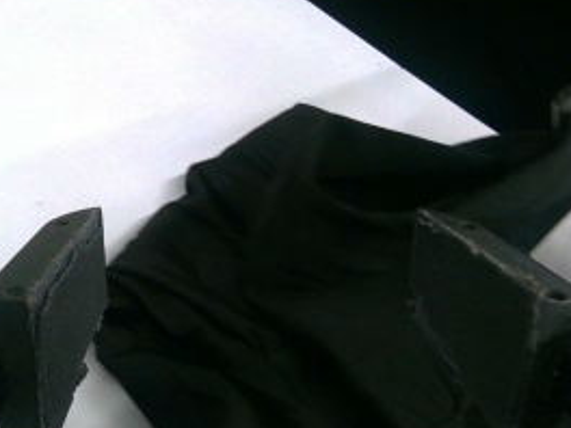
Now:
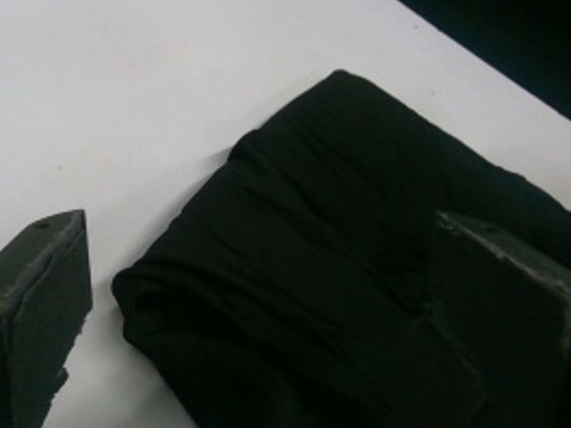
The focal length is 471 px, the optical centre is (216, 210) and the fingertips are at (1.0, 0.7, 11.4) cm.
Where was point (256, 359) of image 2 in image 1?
[217, 378]
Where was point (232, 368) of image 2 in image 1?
[195, 387]
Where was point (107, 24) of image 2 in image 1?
[83, 67]
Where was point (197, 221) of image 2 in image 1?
[154, 242]
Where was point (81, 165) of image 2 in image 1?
[57, 200]
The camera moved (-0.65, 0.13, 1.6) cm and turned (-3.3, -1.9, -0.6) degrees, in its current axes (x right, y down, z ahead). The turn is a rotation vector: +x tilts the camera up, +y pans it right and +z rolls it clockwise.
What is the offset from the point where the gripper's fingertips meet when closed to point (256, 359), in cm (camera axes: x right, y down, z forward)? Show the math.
Match in image 1: (217, 378)
Lens distortion: small
With the camera's turn undone = (217, 378) rotated by (3.3, 1.9, 0.6) degrees = (231, 348)
Disparity in x = 231 - 256 = -25 px
Pixels from centre = 231 - 216 = 15 px
Depth = (focal length * move right - pixels from centre * move ahead) / disparity = (471 * (-0.65) - 15 * 1.6) / (-25) = (-306.15 - 24) / (-25) = -330.15 / (-25) = 13.2 cm
Right of the camera = (x - centre x) * depth / focal length = (256 - 216) * 13.2 / 471 = 1.1 cm
Down from the camera = (y - centre y) * depth / focal length = (359 - 210) * 13.2 / 471 = 4.2 cm
From the fingertips = (right, down, depth) - fingertips = (1.1, 4.2, 13.2) - (1.0, 0.7, 11.4) = (0.1, 3.5, 1.8) cm
Between the fingers? no
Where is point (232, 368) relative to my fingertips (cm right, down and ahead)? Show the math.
Match in image 1: (195, 387)
Lens distortion: small
With the camera's turn undone = (195, 387) rotated by (3.3, 1.9, 0.6) degrees = (209, 356)
Disparity in x = 209 - 232 = -23 px
Pixels from centre = 209 - 216 = -7 px
Depth = (focal length * move right - pixels from centre * move ahead) / disparity = (471 * (-0.65) - (-7) * 1.6) / (-23) = (-306.15 - (-11.2)) / (-23) = -294.95 / (-23) = 12.8 cm
Right of the camera = (x - centre x) * depth / focal length = (232 - 216) * 12.8 / 471 = 0.4 cm
Down from the camera = (y - centre y) * depth / focal length = (368 - 210) * 12.8 / 471 = 4.3 cm
From the fingertips = (right, down, depth) - fingertips = (0.4, 4.3, 12.8) - (1.0, 0.7, 11.4) = (-0.6, 3.6, 1.4) cm
Between the fingers? no
